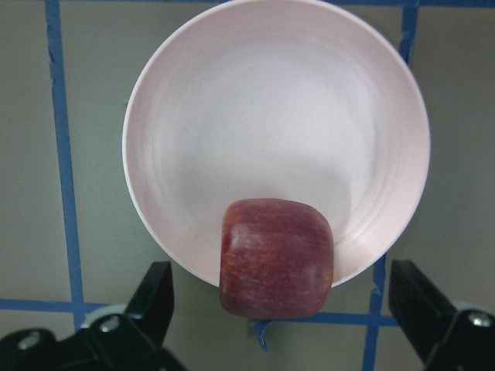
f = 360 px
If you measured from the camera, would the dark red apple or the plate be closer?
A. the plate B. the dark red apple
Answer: B
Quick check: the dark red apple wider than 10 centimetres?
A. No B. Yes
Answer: A
